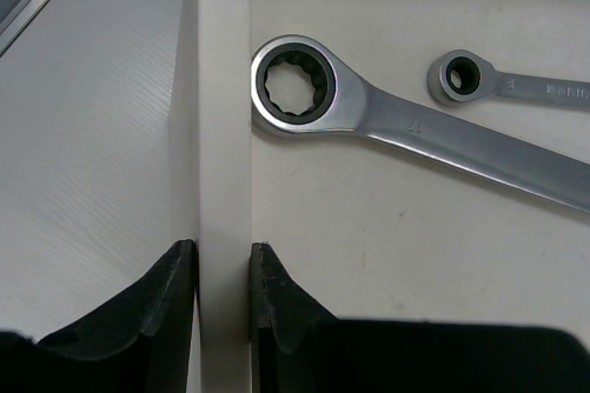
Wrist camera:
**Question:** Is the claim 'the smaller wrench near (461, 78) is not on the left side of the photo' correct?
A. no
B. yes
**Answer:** B. yes

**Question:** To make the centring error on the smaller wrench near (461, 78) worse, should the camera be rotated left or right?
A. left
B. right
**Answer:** A. left

